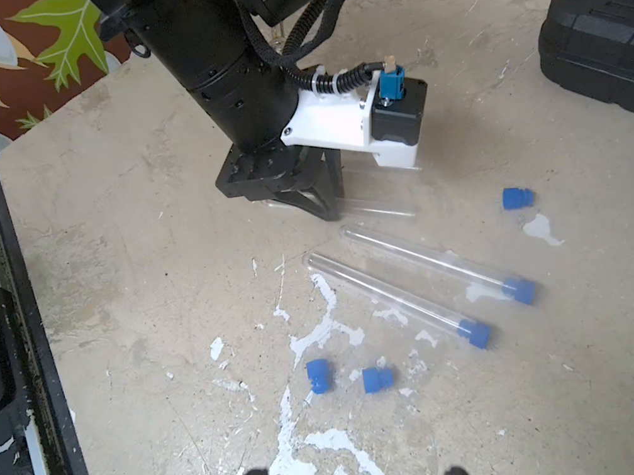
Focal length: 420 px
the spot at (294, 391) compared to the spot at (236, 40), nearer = spot at (236, 40)
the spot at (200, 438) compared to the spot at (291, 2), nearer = spot at (291, 2)
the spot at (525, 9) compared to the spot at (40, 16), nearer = spot at (525, 9)
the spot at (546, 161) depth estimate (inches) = 13.5
